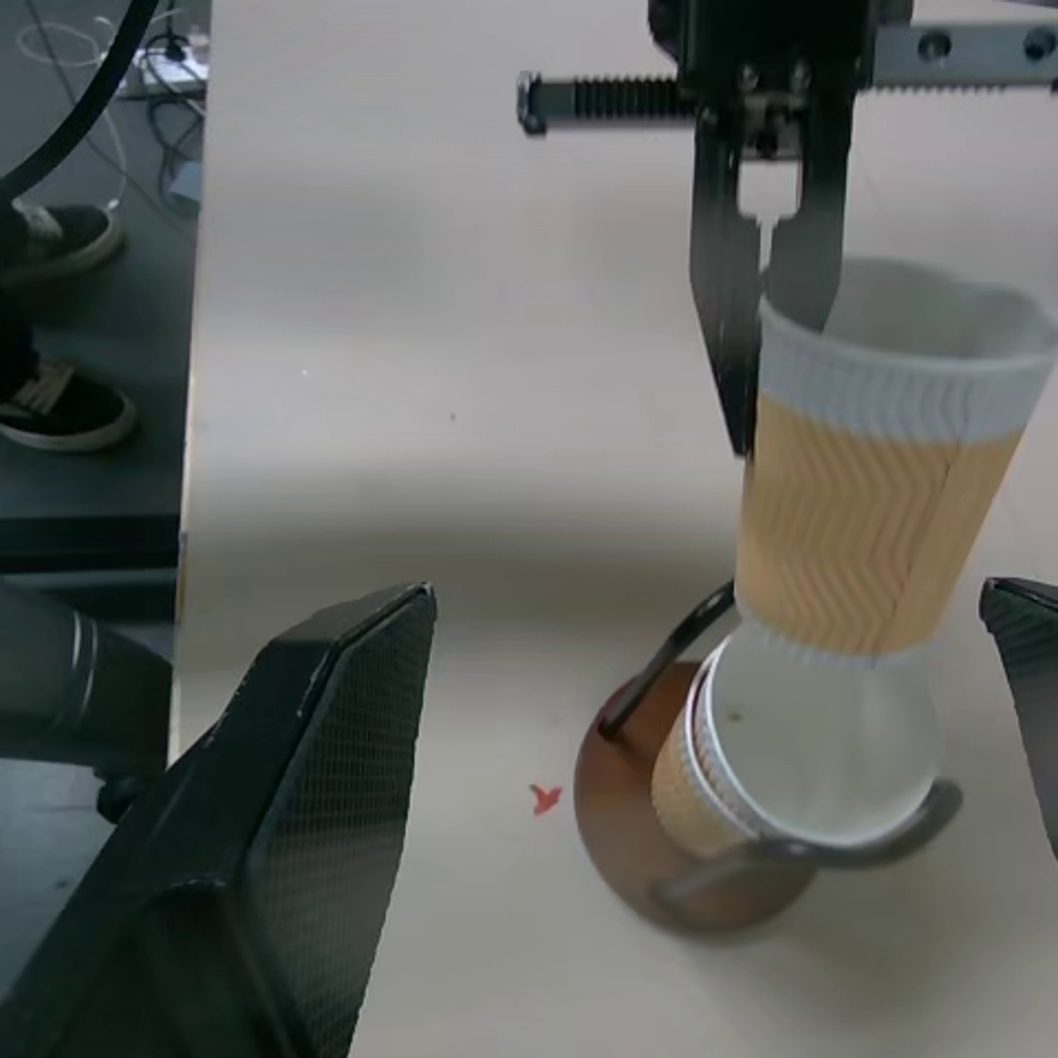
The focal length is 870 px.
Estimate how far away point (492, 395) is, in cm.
40.4
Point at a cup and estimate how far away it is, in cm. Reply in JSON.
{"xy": [891, 408], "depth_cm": 16.7}
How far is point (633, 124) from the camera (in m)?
0.195
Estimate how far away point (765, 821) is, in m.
0.229
